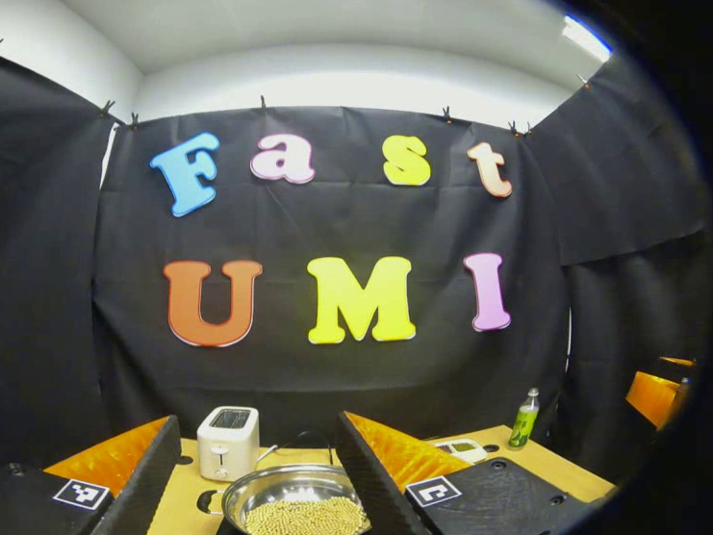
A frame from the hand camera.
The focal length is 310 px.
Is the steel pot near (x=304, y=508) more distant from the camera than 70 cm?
nope
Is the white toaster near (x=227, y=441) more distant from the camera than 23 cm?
yep
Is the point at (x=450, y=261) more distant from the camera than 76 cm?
yep
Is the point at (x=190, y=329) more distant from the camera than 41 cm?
yep
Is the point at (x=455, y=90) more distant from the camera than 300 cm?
nope
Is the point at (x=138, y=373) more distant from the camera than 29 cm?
yep
